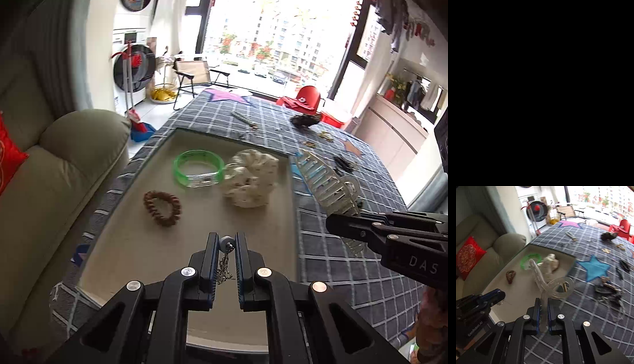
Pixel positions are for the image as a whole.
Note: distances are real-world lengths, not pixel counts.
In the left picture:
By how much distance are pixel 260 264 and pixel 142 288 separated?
61mm

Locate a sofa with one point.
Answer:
[53,179]

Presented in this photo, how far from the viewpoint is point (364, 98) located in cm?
149.2

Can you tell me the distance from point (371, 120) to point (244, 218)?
2302 millimetres

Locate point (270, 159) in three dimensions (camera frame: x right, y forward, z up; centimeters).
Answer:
(6.4, 23.7, 3.1)

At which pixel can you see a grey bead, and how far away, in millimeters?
(226, 244), 120 millimeters

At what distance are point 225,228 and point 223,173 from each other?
0.267 feet

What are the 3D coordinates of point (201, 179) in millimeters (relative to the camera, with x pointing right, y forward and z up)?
(-32, 246, 4)

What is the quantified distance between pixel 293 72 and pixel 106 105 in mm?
2022

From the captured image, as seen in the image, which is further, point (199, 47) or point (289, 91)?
point (289, 91)

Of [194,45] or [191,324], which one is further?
[194,45]

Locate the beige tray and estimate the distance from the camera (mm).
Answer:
(133, 243), 175 mm

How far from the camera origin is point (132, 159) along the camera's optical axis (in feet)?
0.927

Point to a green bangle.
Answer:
[198, 171]

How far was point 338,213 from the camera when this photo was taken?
5.09 inches

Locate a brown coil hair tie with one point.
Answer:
(162,208)

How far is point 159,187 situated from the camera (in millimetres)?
237

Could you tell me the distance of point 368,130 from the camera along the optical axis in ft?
5.111

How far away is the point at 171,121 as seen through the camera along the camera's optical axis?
38.8 centimetres

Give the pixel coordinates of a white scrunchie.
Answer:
(251, 179)

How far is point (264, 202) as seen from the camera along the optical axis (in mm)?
241

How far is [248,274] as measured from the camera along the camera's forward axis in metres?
0.076

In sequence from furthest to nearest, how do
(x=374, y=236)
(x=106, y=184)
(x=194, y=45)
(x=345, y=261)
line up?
(x=194, y=45)
(x=106, y=184)
(x=345, y=261)
(x=374, y=236)
